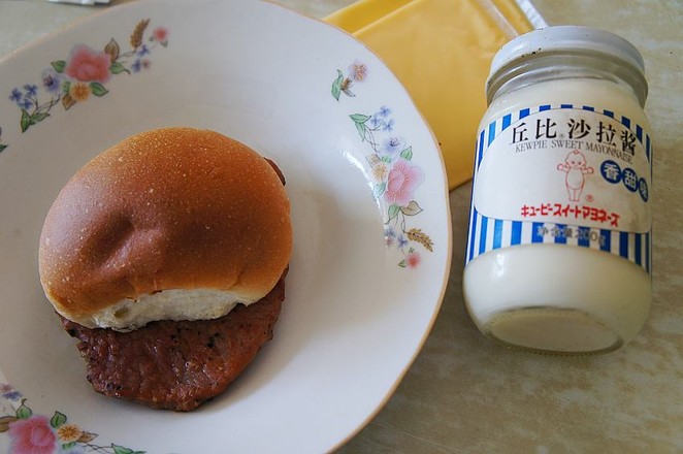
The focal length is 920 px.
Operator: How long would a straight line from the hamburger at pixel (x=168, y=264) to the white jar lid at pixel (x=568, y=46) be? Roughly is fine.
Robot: about 16 centimetres
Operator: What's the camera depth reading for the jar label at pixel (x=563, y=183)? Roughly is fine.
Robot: about 31 centimetres
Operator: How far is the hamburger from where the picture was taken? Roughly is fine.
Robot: about 32 centimetres
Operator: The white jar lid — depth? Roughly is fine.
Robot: about 32 centimetres
